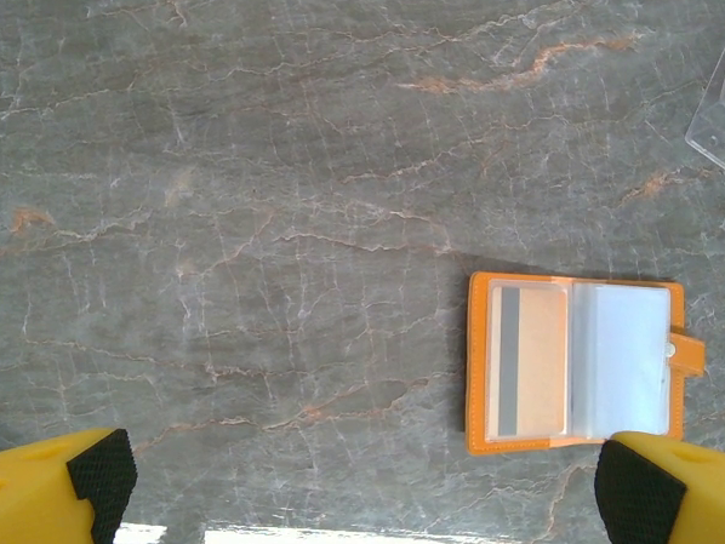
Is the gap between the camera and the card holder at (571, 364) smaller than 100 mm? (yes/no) No.
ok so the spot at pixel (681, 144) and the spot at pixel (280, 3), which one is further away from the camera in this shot The spot at pixel (681, 144).
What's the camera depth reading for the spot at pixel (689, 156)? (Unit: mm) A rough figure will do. 331 mm.
